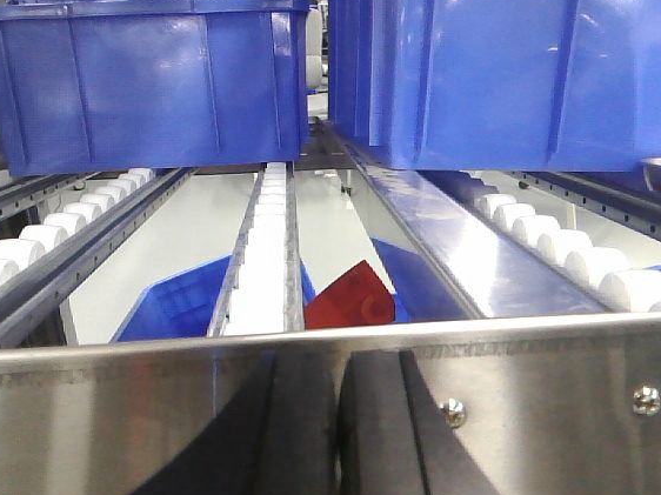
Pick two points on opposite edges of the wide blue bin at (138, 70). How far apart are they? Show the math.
Real size ≈ 16.8 cm
Opposite edges: (135, 0), (143, 165)
Size in the image = sqrt((143 - 135)^2 + (165 - 0)^2) = 165 px
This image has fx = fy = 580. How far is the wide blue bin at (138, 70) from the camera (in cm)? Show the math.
Depth = focal length * real size / size in the image = 580 * 16.8 / 165 = 59.1 cm
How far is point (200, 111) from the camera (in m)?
0.620
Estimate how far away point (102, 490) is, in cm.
15.4
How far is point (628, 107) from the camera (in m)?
0.421
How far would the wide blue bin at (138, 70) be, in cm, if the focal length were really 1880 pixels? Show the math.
Depth = focal length * real size / size in the image = 1880 * 16.8 / 165 = 191.4 cm
